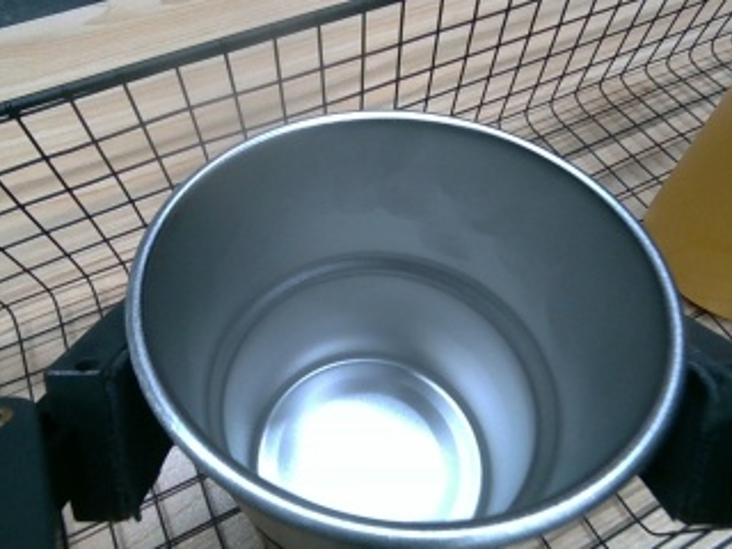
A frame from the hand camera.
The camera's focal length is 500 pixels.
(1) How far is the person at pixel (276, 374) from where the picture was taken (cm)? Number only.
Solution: not visible
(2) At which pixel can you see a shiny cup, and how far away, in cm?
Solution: (401, 332), 12.6 cm
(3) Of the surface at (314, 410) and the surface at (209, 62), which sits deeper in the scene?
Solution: surface at (209, 62)
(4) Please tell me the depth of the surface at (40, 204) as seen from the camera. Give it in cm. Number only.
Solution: 18.3
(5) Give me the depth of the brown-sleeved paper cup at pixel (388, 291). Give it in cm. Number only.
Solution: can't see any brown-sleeved paper cup
